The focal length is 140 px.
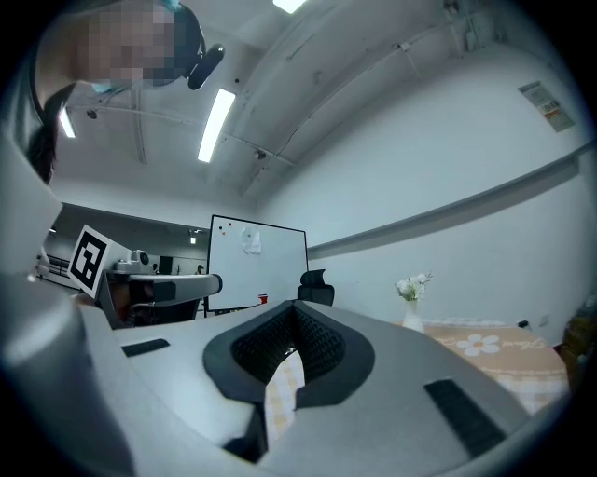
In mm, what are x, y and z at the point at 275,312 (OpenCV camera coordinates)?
(-14, 54, 89)

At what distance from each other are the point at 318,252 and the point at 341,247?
38.4 cm

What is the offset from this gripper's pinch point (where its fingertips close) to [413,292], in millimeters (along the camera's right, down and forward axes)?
(487, 184, 346)

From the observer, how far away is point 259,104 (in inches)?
60.30

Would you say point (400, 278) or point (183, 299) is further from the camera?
point (400, 278)

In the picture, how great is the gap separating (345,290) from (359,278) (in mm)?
236

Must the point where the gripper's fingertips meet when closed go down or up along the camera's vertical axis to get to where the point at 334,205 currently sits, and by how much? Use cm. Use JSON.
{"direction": "up", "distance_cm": 39.9}

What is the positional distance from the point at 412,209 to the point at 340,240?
0.812 meters

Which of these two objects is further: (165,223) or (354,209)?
(165,223)

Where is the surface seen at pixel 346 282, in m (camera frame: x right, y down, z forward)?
(0.585, 0.564, 1.530)

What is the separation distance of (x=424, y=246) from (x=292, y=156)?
2300 millimetres

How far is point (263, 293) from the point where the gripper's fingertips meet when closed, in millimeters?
1422

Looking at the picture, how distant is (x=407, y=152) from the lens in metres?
1.004

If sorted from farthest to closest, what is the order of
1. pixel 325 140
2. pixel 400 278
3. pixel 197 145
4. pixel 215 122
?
pixel 197 145 → pixel 325 140 → pixel 215 122 → pixel 400 278

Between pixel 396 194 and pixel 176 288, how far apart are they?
4.837ft

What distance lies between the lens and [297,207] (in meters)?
2.210

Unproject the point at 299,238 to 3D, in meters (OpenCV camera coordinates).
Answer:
(0.051, 0.064, 1.856)

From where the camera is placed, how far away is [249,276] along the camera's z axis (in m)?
1.331

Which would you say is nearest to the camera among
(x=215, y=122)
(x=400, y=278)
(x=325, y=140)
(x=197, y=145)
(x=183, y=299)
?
(x=183, y=299)

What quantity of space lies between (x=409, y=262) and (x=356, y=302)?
0.690 m

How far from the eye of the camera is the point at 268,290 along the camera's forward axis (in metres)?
1.413

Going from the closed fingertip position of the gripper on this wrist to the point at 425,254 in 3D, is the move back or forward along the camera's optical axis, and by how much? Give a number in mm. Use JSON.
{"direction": "forward", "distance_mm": 838}

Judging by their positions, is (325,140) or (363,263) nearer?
(363,263)

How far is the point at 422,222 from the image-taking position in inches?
39.15

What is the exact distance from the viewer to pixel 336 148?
67.26 inches

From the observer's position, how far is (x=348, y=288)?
149.4 cm

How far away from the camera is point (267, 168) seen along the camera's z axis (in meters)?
2.483
